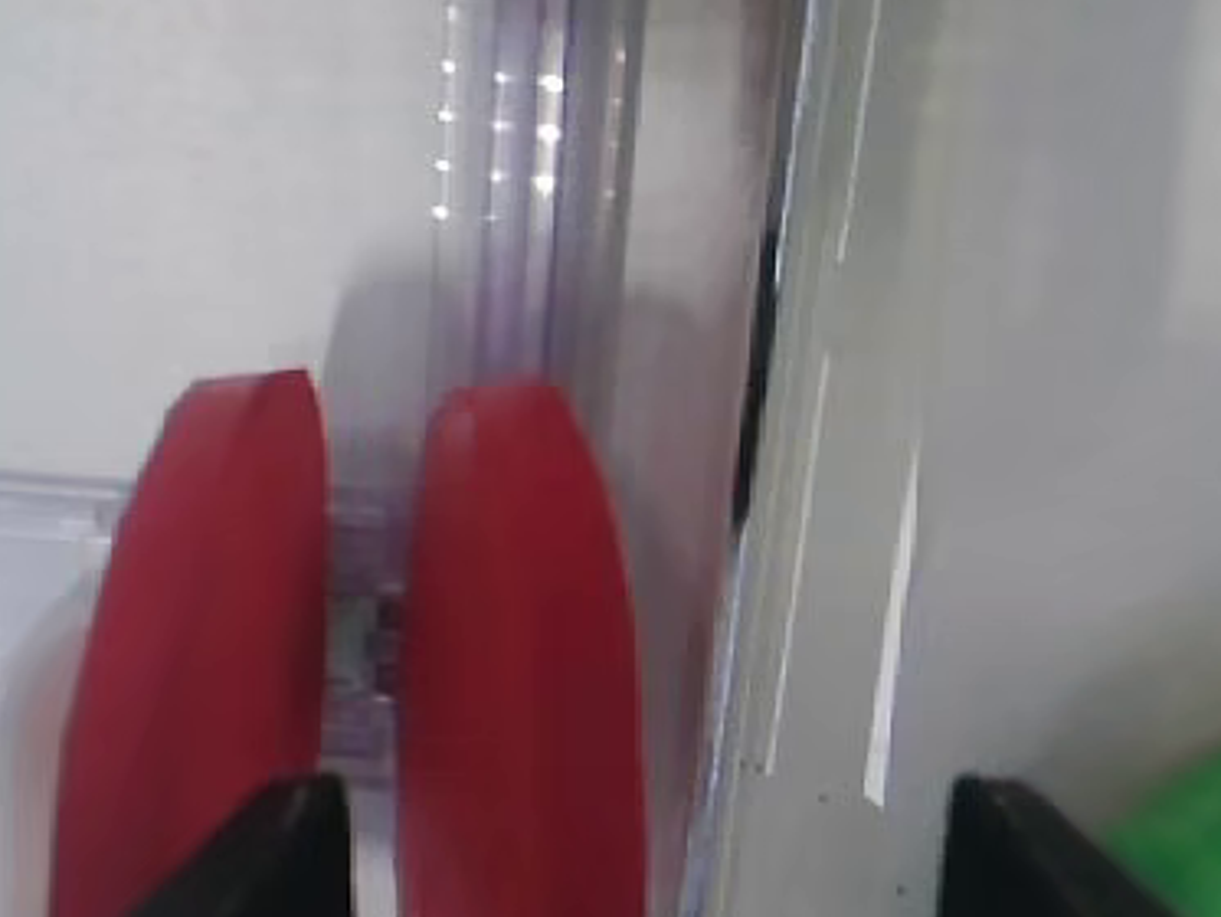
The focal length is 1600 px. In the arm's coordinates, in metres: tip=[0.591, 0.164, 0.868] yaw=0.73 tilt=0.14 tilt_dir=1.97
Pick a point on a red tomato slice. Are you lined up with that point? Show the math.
Red tomato slice: pixel (522, 840)
Where the gripper would land: (649, 819)
Gap right in the image ~ -0.010 m
Gap up in the image ~ -0.001 m
Image right, in the arm's axes = (cos(yaw), sin(yaw)) = (cos(0.73), sin(0.73)) = (0.745, 0.667)
Image up, in the arm's axes = (-sin(yaw), cos(yaw)) = (-0.667, 0.745)
Move = gap right * image right + gap up * image up = -0.010 * (0.745, 0.667) + (-0.001) * (-0.667, 0.745) = (-0.007, -0.007) m
New position = tip + move = (0.591, 0.164) + (-0.007, -0.007) = (0.584, 0.157) m
Length of the move = sqrt((-0.007)**2 + (-0.007)**2) = 0.010 m
Lined up (within 0.02 m)? 0.010 < 0.02, so yes
